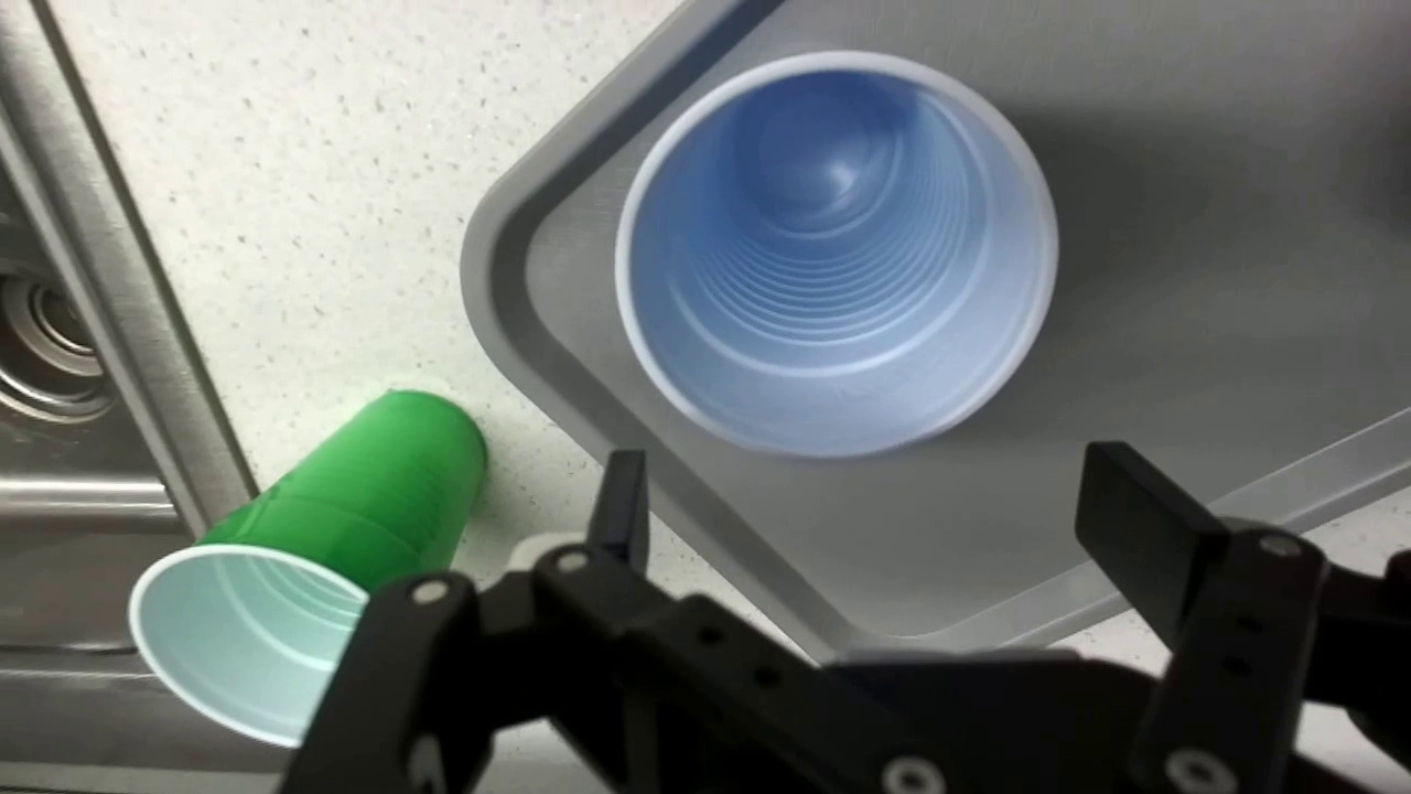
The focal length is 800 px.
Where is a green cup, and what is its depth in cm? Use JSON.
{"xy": [247, 602], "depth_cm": 29.4}
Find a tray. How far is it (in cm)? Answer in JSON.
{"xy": [1207, 111], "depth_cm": 25.8}
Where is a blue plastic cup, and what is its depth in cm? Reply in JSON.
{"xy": [840, 227], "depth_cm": 28.2}
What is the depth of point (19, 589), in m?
0.50
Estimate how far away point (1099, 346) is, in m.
0.30
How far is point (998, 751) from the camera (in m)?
0.08
